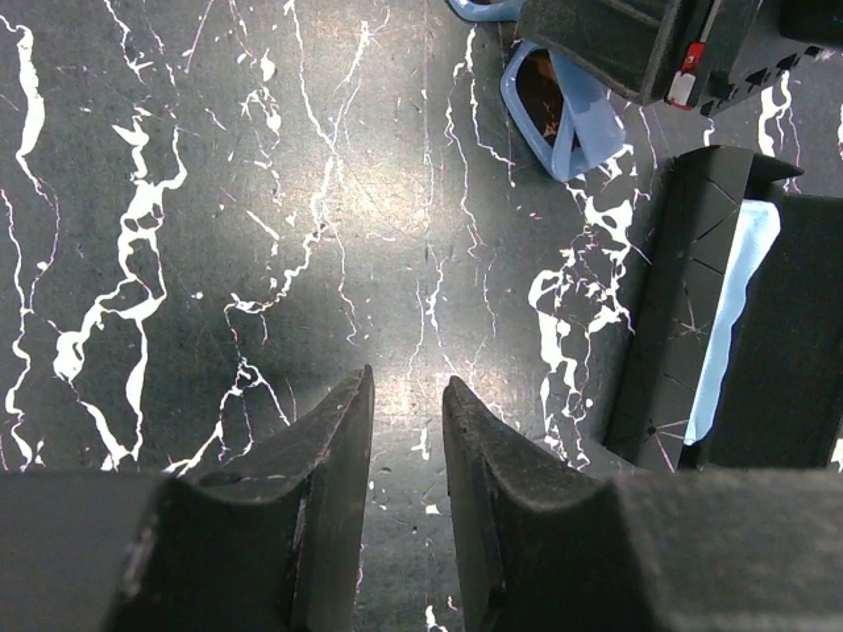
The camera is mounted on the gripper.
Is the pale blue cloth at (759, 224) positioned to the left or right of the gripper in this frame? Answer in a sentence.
With the gripper as reference, the pale blue cloth at (759, 224) sits to the right.
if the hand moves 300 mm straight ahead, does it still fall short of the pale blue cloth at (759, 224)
Nope.
